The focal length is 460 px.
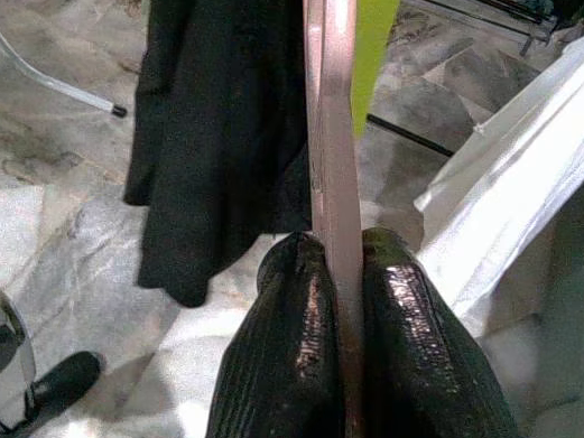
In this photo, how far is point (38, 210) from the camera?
3.011 feet

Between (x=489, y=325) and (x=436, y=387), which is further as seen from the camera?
(x=489, y=325)

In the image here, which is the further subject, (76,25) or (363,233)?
(76,25)

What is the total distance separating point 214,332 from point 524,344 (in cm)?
59.0

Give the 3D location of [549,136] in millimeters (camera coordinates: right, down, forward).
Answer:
(254, -82, 436)

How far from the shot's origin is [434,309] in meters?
0.066

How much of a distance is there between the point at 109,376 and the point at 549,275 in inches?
32.52

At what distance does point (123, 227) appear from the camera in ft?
2.995

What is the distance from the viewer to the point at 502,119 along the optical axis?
0.538 meters

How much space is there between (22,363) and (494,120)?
0.617 meters

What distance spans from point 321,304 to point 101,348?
0.826 metres

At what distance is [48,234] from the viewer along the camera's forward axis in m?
0.893

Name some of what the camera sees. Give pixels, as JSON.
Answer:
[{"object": "pink bar", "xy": [332, 119]}]

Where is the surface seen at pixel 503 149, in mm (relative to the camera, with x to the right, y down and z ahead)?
(235, -77, 492)

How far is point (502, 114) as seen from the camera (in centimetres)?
54.2

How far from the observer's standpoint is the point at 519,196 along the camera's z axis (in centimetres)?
48.8

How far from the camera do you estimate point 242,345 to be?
0.215ft

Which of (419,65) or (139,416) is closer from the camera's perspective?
(139,416)
